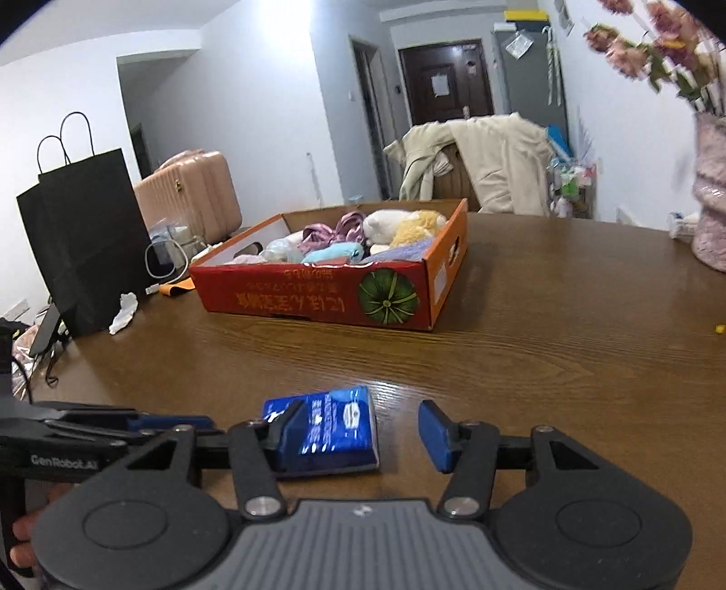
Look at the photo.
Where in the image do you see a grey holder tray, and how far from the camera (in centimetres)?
I can't see the grey holder tray here.
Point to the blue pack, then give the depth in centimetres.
column 337, row 431, 19.7cm
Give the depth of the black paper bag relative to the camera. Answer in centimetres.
That's 43.9cm.
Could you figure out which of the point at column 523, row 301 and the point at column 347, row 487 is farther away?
The point at column 523, row 301, it's more distant.
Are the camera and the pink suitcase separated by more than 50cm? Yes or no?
yes
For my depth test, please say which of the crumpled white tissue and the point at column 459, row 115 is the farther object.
Probably the point at column 459, row 115.
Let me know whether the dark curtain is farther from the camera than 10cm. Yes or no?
This photo doesn't show any dark curtain.
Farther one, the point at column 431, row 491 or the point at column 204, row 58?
The point at column 204, row 58 is more distant.
